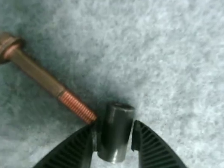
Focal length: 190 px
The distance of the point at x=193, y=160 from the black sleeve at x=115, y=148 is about 2.2 in.
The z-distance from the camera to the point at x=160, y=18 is 4.5 in.
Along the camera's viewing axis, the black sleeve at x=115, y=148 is 4.1 in out.
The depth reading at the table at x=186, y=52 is 4.6 in.
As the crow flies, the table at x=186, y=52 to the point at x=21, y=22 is 3.9 in.
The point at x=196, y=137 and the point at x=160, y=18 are 3.1 in apart.
